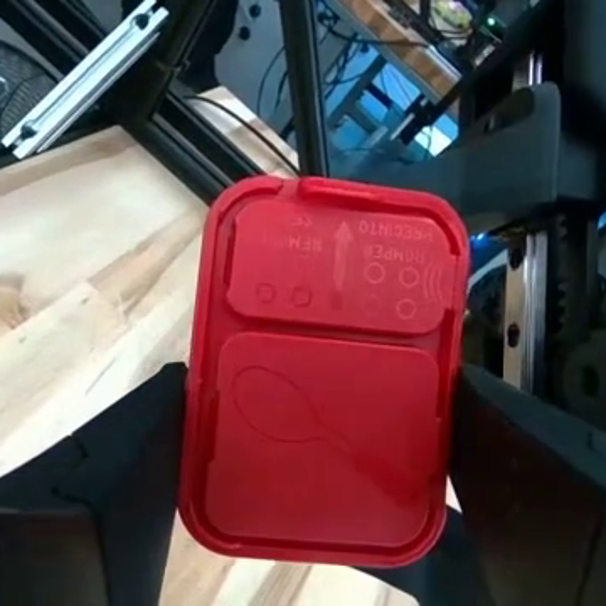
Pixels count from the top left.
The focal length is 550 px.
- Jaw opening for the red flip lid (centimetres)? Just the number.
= 4.6
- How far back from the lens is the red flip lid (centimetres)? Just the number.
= 9.4
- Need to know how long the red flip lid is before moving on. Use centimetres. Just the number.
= 6.6
